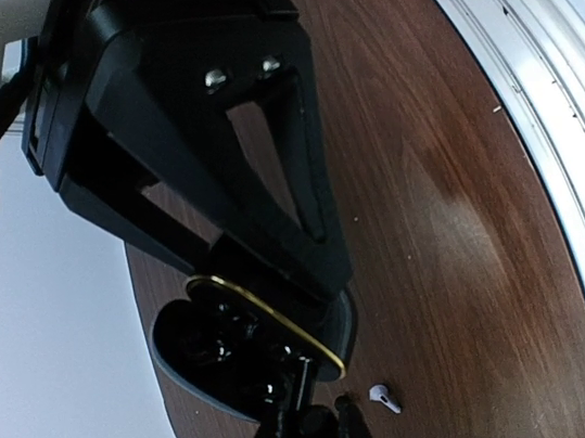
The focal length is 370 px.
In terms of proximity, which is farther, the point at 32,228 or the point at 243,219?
the point at 32,228

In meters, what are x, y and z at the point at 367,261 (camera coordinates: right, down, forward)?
(0.065, 0.037, 0.314)

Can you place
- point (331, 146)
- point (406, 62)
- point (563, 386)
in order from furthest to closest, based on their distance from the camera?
point (331, 146)
point (406, 62)
point (563, 386)

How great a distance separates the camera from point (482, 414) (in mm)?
235

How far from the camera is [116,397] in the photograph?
1.956ft

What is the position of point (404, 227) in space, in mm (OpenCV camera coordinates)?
(91, 6, 289)

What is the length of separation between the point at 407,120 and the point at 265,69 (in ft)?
0.744

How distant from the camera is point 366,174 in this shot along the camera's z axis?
314 millimetres

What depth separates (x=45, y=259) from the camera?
61.7 centimetres

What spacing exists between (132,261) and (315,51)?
1.791ft

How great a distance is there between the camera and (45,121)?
0.274 ft

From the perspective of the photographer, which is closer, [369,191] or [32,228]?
[369,191]

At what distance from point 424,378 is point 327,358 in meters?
0.229

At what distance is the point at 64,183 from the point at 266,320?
0.227 feet

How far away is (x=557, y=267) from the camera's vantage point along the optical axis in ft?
0.665

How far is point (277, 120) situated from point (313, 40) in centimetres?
29.9

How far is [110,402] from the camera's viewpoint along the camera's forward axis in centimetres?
58.3

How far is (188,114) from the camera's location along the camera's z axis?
0.067 meters

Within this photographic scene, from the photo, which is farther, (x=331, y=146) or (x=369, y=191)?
(x=331, y=146)

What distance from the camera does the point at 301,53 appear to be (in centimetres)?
9.7

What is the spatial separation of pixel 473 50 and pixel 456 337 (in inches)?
8.89

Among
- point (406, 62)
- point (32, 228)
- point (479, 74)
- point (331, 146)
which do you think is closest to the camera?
point (479, 74)

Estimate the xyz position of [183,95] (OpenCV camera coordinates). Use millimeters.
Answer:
(-21, -24, 66)
